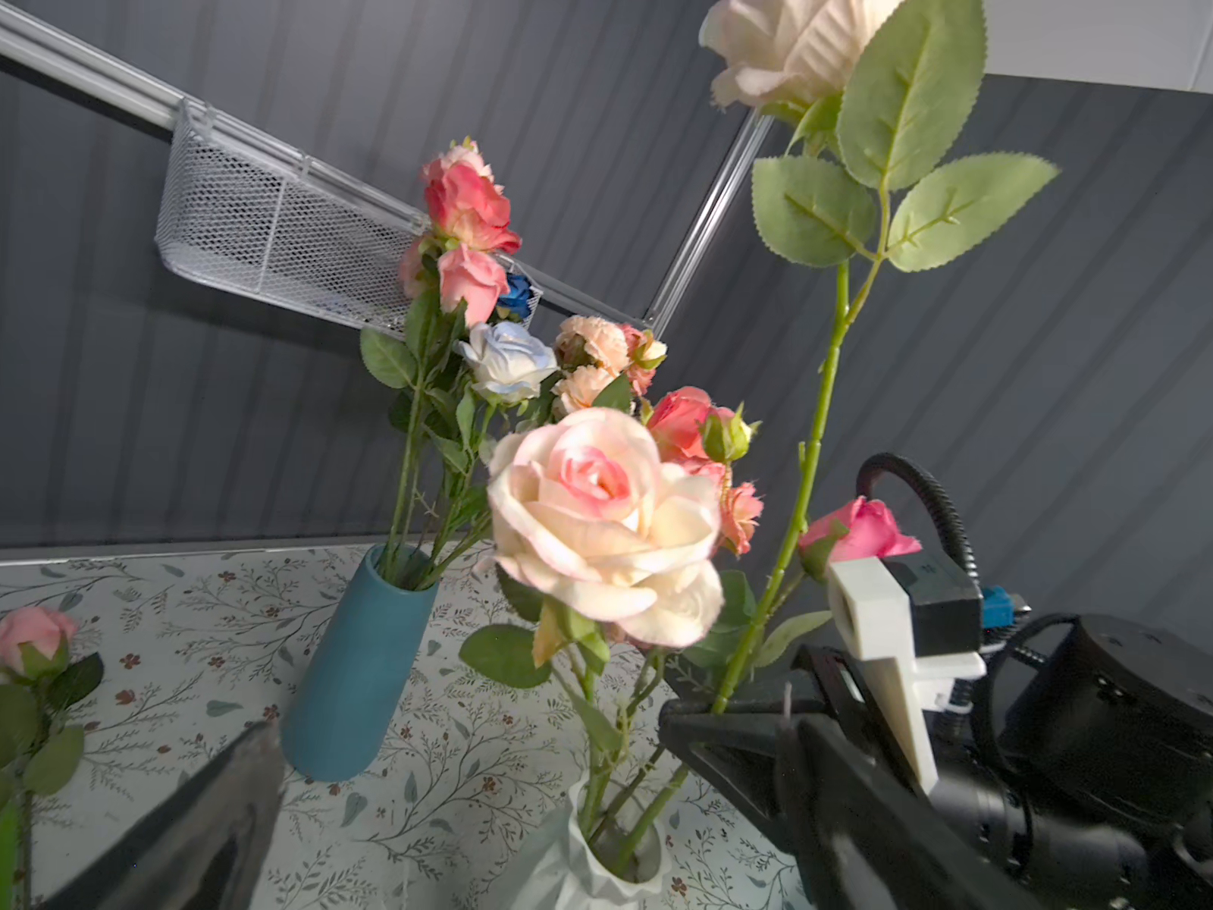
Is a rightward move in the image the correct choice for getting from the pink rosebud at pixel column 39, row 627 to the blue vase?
yes
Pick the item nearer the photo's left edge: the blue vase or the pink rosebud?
the pink rosebud
